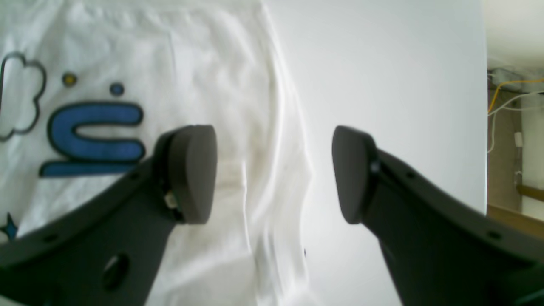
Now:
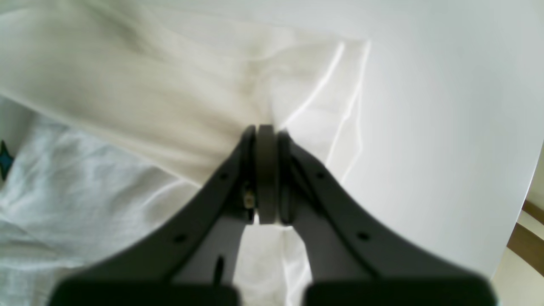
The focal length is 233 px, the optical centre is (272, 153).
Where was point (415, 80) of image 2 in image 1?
[330, 104]
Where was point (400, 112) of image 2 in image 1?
[325, 131]
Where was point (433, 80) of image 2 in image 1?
[346, 100]
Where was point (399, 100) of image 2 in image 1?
[321, 121]
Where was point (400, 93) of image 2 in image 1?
[320, 116]
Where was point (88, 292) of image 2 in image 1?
on the gripper
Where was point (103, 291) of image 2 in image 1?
on the gripper
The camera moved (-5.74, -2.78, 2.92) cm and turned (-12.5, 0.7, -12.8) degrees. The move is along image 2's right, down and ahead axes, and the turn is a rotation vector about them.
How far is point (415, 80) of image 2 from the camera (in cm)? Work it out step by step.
Same point in image 1: (330, 104)
Lens distortion: small
Without the rotation = (330, 104) rotated by (12.5, -0.7, 12.8) degrees = (347, 63)
Parallax in x = 347 − 415 = -68 px
Pixels from centre = 347 − 272 = 75 px
Depth = (focal length × move right − pixels from centre × move ahead) / parallax = (233 × (-5.74) − 75 × 2.92) / (-68) = (-1337.42 − 219) / (-68) = -1556.42 / (-68) = 22.9 cm
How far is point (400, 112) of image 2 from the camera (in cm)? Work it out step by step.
Same point in image 1: (325, 131)
Lens distortion: small
Without the rotation = (325, 131) rotated by (12.5, -0.7, 12.8) degrees = (334, 91)
Parallax in x = 334 − 400 = -66 px
Pixels from centre = 334 − 272 = 62 px
Depth = (focal length × move right − pixels from centre × move ahead) / parallax = (233 × (-5.74) − 62 × 2.92) / (-66) = (-1337.42 − 181.04) / (-66) = -1518.46 / (-66) = 23.0 cm
